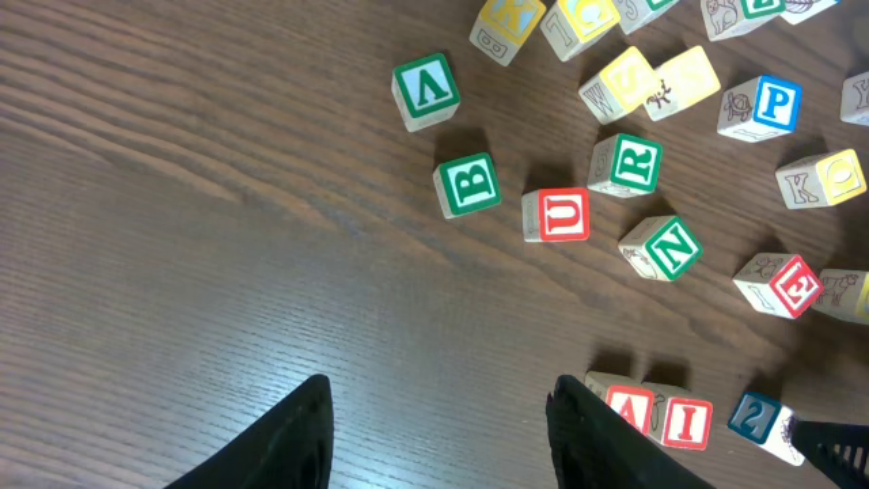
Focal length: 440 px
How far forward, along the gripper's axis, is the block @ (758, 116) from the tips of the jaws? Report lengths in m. 0.207 m.
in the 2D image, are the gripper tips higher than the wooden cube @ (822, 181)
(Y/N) N.
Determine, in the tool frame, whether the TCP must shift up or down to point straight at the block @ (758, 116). Up.
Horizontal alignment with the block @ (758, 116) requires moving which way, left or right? Right.
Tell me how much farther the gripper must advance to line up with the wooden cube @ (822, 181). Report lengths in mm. 195 mm.
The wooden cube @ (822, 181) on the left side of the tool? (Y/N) N.
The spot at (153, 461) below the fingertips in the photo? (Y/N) Y.
